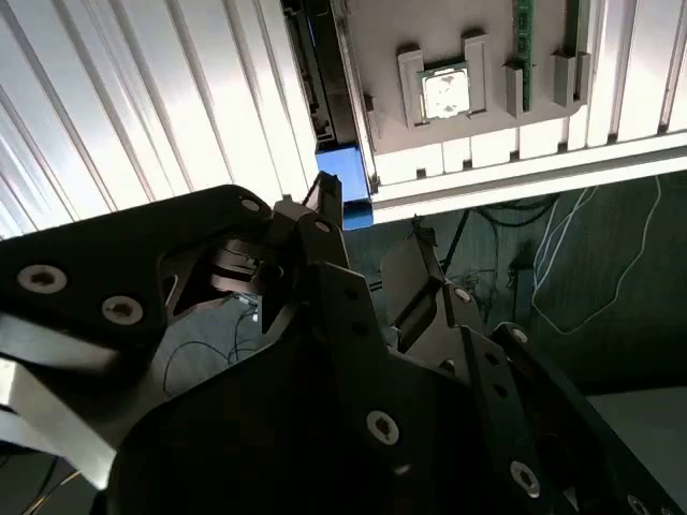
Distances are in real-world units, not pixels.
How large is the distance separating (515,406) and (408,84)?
27.6 centimetres

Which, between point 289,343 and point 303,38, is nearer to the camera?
point 289,343

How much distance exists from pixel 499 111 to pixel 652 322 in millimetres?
1652

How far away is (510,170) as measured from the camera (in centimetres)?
36.4

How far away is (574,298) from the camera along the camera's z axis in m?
1.497

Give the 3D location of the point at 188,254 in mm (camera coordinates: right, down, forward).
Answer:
(-32, 0, 88)

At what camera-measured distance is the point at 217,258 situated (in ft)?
0.337

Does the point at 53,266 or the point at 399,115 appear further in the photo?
the point at 399,115

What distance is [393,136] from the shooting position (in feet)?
1.120

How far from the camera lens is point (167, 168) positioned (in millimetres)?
364

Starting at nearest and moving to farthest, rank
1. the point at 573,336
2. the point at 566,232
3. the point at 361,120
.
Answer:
the point at 361,120 < the point at 566,232 < the point at 573,336

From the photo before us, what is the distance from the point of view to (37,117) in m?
0.340

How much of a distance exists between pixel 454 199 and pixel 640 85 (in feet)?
0.536

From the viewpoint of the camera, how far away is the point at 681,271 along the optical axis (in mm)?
1452

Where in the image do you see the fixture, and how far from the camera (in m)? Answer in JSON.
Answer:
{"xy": [451, 32], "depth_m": 0.300}

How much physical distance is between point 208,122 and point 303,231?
0.893ft

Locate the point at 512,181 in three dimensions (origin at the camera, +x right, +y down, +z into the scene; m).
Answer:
(0.150, -0.065, 0.372)

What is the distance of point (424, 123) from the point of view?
32.5 cm
